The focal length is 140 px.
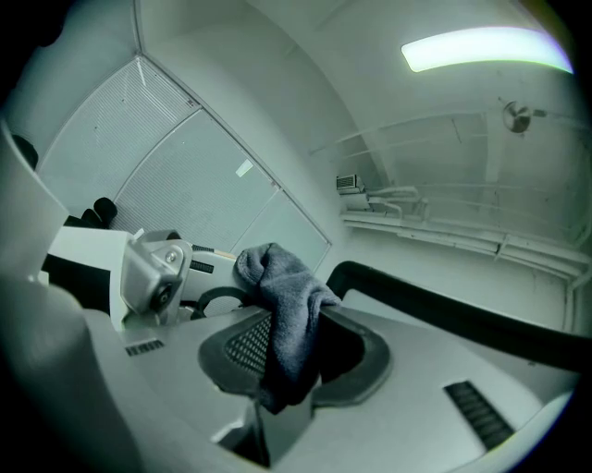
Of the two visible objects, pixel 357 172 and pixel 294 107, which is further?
pixel 357 172

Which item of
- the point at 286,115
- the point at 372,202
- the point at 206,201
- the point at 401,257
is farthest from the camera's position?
the point at 372,202

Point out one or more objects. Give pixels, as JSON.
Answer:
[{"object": "cloth", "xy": [277, 286]}]

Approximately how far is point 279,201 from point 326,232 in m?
0.784

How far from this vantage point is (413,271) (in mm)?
1270

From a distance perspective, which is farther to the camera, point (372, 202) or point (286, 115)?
point (372, 202)

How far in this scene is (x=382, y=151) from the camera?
149.9cm

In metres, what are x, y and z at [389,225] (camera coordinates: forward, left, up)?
(1.484, -1.119, 0.108)

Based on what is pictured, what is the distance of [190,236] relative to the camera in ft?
3.308

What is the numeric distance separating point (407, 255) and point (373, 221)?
59.9cm

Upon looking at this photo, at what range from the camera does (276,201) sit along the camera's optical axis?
1413 mm

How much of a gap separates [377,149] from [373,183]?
581mm

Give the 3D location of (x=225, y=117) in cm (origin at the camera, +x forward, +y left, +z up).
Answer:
(96.2, 65.0, 107.1)

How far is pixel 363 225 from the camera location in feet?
5.819

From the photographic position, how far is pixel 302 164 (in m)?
1.491

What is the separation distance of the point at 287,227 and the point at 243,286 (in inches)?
56.43

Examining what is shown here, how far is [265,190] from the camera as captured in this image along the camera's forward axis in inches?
52.29

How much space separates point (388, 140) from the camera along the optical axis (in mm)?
1348
